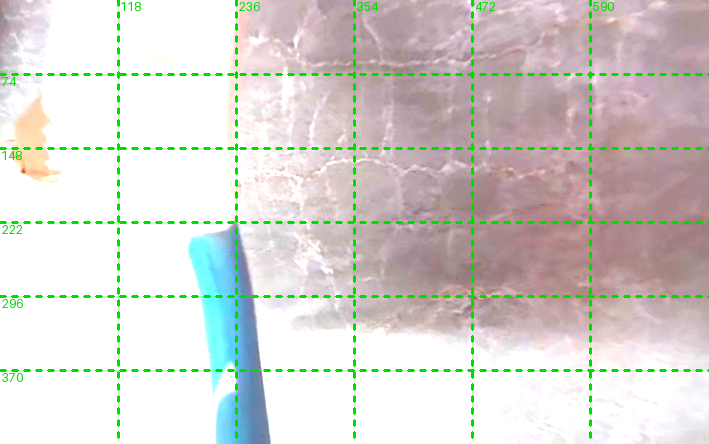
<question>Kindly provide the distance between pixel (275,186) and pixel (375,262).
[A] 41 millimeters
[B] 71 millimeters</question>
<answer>A</answer>
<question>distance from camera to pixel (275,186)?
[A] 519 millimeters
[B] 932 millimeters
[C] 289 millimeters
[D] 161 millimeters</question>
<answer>D</answer>
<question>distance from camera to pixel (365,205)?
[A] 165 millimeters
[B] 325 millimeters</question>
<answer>A</answer>
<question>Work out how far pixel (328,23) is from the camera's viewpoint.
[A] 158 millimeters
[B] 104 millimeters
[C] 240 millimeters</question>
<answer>A</answer>
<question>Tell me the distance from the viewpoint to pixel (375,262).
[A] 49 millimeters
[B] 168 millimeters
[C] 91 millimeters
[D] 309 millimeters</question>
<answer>B</answer>
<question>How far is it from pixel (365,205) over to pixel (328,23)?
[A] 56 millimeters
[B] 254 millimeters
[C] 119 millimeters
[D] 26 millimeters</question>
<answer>A</answer>
